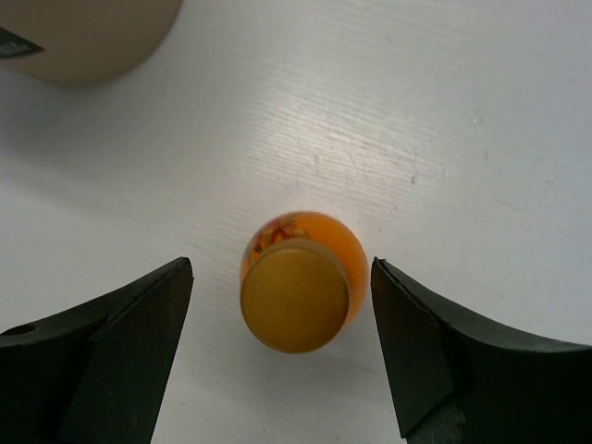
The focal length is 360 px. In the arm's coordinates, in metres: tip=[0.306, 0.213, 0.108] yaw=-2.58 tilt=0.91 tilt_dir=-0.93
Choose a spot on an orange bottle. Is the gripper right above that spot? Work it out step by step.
Orange bottle: pixel (300, 277)
Where the gripper would land: (280, 267)
Gap right in the image ≈ 0.010 m
Gap up in the image ≈ -0.001 m
Image right, in the arm's axes = (cos(yaw), sin(yaw)) = (cos(-2.58), sin(-2.58)) = (-0.846, -0.533)
Image up, in the arm's axes = (-sin(yaw), cos(yaw)) = (0.533, -0.846)
Move = gap right * image right + gap up * image up = 0.010 * (-0.846, -0.533) + (-0.001) * (0.533, -0.846) = (-0.009, -0.004) m
New position = tip + move = (0.306, 0.213) + (-0.009, -0.004) = (0.297, 0.209) m
Length of the move = sqrt((-0.009)^2 + (-0.004)^2) = 0.010 m
Lined up (within 0.02 m)? 0.010 < 0.02, so yes
